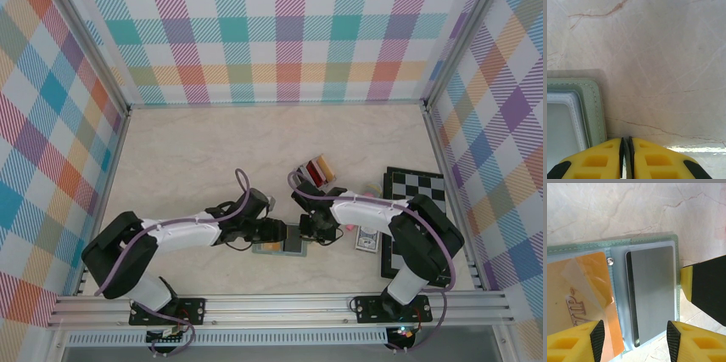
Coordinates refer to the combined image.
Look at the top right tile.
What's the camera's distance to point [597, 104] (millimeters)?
approximately 76 millimeters

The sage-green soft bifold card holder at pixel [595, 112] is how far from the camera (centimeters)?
approximately 7.7 centimeters

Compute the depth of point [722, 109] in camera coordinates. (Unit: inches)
approximately 3.1 inches

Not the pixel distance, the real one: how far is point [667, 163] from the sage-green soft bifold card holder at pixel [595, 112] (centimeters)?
approximately 4.4 centimeters

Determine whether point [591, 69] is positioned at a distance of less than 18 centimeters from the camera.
yes

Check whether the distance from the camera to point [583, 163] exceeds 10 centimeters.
no

